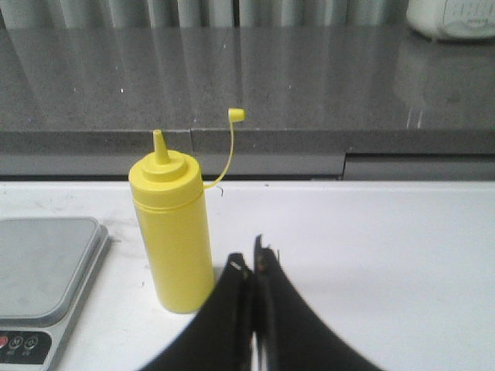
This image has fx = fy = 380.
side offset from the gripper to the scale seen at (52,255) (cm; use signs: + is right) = -21.6
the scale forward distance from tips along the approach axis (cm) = 26.4
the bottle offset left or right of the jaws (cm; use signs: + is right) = -6.7
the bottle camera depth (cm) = 30.8
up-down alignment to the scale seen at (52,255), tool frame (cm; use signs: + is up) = -15.7
